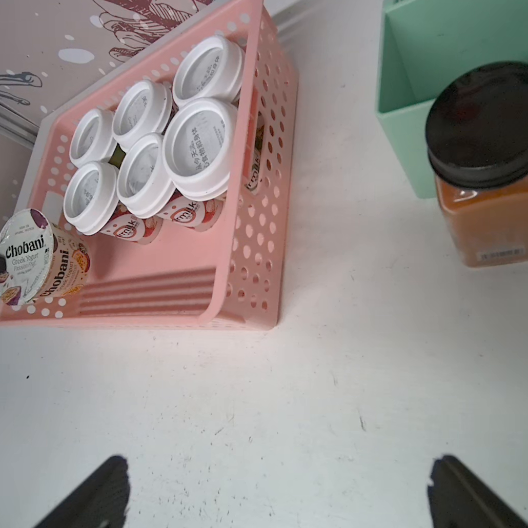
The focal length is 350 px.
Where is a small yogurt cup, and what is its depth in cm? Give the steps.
Pixel: (46, 256)
Edges: (28, 209), (47, 296)
Apparent span = sqrt((47 - 28)^2 + (296 - 209)^2) = 89 px
True span ≈ 9.4 cm
Distance from the camera = focal length * true span / apparent span = 350 * 9.4 / 89 = 37.0 cm
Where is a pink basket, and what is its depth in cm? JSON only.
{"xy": [196, 277], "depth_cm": 33.8}
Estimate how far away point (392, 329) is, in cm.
22.9
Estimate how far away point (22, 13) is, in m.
0.545
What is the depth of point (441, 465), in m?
0.088
